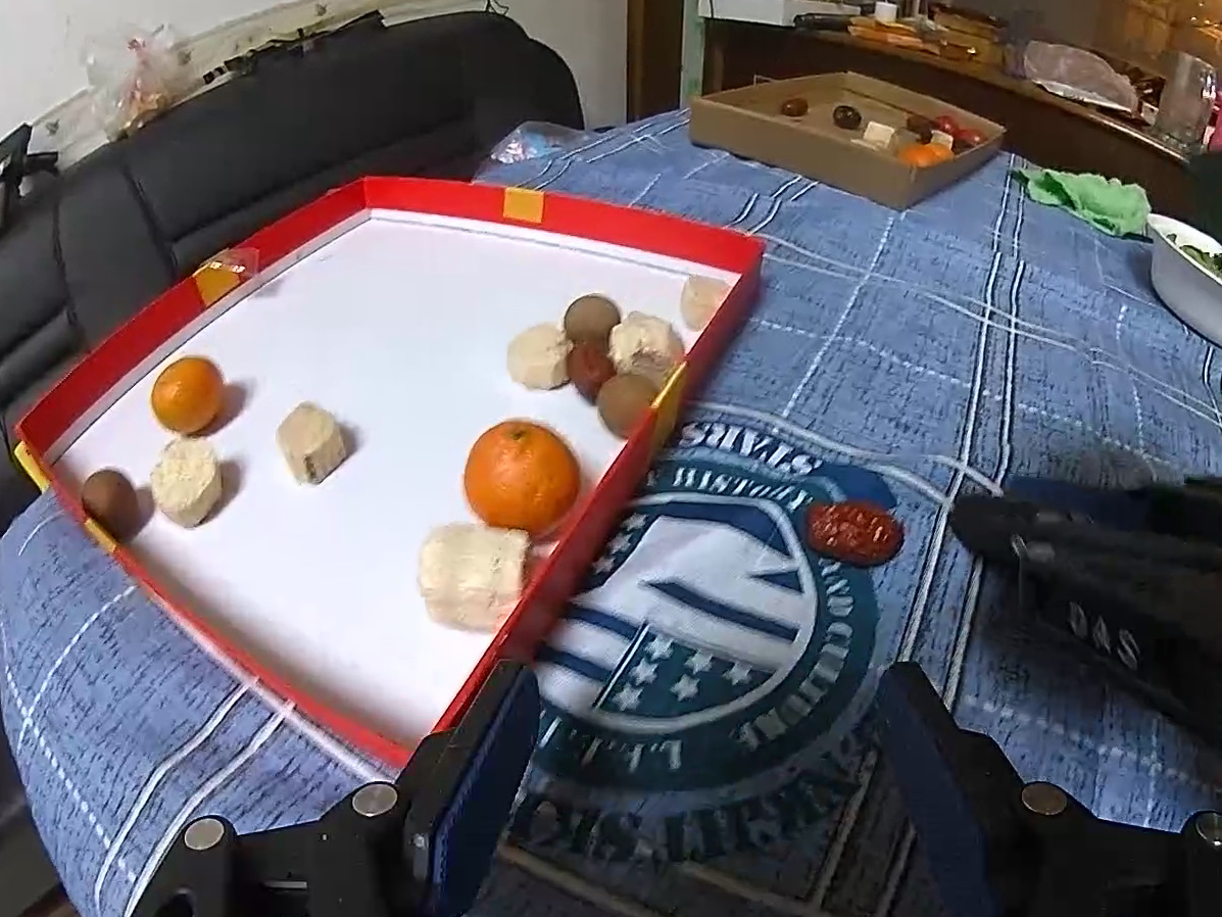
Turn this picture through a full turn: is the red date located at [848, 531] then on the left or right of it?
1. left 2. right
2
Ignoring the half of the frame that the red date is in, which half remains to look at, left or right?
1. right 2. left
2
